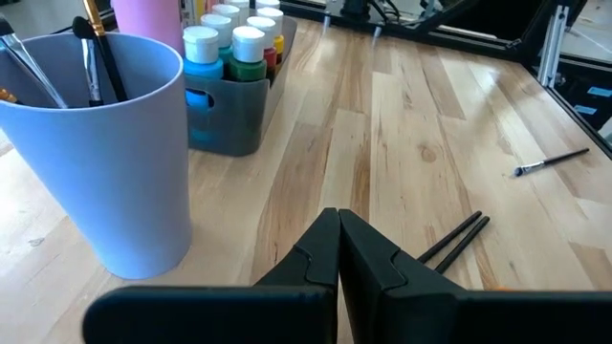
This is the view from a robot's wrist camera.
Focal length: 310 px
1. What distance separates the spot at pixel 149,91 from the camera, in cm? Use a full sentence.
The range from the camera to the spot at pixel 149,91 is 17.1 cm.
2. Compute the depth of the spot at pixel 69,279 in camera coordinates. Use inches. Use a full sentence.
The spot at pixel 69,279 is at a depth of 7.5 in.
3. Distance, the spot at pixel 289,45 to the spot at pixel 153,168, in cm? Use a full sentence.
The distance from the spot at pixel 289,45 to the spot at pixel 153,168 is 26.5 cm.
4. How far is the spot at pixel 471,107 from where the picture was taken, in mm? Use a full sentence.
The spot at pixel 471,107 is at a depth of 455 mm.
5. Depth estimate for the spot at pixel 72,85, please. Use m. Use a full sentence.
The distance from the camera to the spot at pixel 72,85 is 0.157 m.
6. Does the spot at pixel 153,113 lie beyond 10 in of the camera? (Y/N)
N
